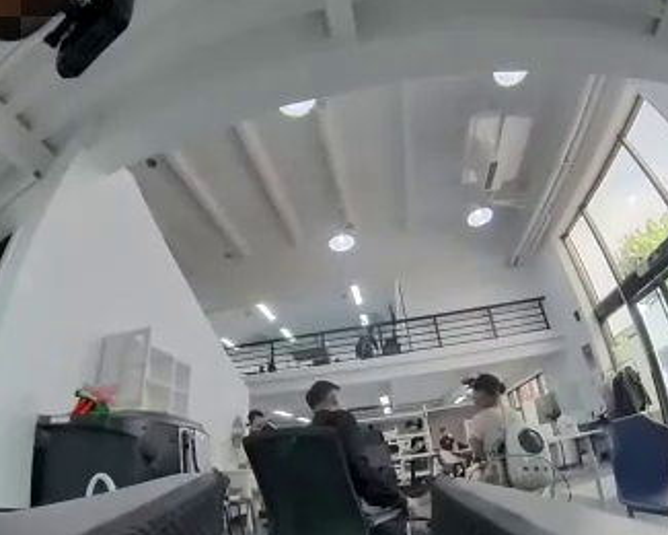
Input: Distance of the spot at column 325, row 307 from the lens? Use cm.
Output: 802 cm
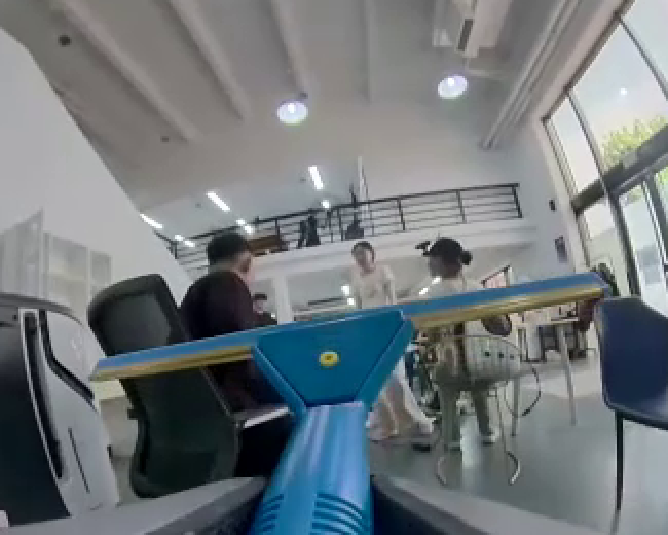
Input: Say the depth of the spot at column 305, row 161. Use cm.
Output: 723 cm
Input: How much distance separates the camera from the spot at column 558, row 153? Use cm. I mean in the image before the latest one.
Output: 506 cm
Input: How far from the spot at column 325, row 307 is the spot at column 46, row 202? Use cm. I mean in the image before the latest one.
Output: 701 cm
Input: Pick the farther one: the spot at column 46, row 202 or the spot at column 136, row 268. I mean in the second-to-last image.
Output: the spot at column 136, row 268
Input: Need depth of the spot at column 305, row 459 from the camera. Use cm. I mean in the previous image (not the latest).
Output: 99 cm
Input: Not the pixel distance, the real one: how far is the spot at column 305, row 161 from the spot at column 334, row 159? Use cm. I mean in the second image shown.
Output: 66 cm
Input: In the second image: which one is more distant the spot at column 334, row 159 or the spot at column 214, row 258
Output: the spot at column 334, row 159
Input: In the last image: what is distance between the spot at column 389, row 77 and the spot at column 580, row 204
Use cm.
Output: 449 cm
